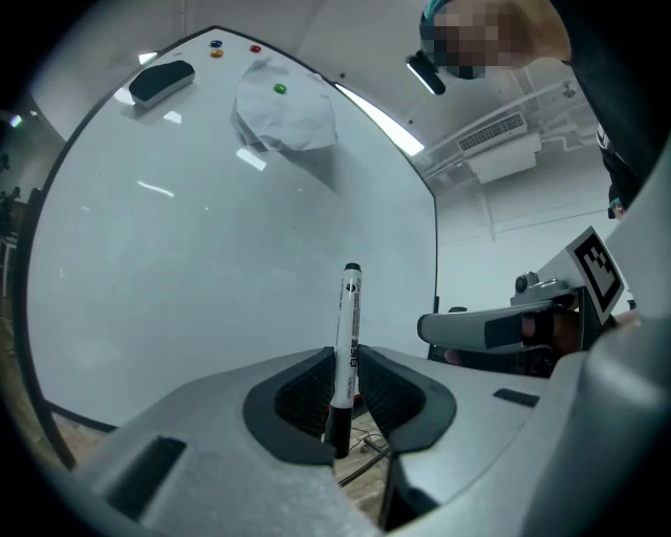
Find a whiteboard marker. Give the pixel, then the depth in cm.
x=348, y=337, 11.2 cm
